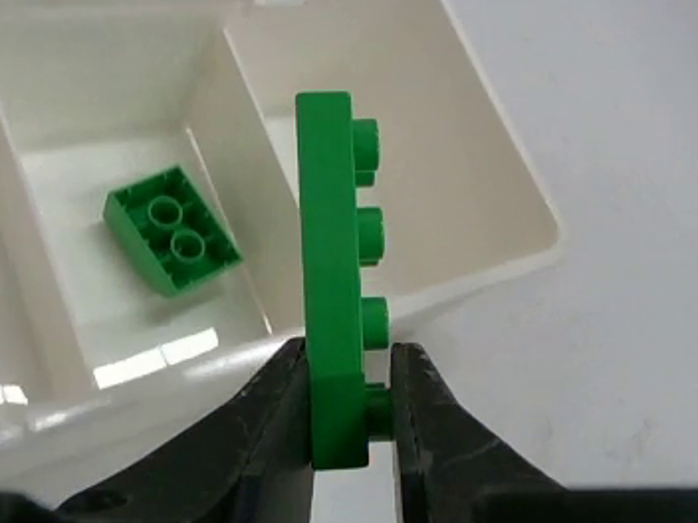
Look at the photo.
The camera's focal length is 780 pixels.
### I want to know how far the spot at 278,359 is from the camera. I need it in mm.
About 134mm

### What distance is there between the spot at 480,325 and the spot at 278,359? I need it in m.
About 0.255m

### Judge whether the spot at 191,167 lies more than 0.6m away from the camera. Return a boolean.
False

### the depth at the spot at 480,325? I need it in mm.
About 377mm

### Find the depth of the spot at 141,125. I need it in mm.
About 338mm

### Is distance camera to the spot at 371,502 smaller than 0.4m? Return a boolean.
True

